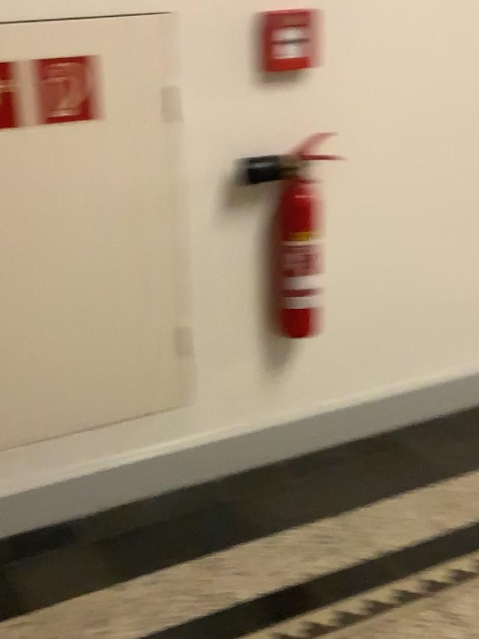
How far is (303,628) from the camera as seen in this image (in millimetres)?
2220

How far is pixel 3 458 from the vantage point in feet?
8.22

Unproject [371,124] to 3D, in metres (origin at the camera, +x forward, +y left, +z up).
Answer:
(2.61, -0.33, 0.49)

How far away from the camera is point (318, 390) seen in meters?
2.82

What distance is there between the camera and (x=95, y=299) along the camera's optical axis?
2.46m

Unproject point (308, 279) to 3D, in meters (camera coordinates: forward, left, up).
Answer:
(2.68, -0.18, 0.10)

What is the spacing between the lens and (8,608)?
7.55 ft

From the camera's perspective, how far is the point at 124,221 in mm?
2431

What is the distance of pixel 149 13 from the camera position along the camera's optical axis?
2.29 m

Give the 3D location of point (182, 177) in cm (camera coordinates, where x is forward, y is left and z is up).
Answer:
(245, 13, 33)

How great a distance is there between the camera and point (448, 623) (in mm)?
2219

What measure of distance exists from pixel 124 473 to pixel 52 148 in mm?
847

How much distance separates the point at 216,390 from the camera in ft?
8.80
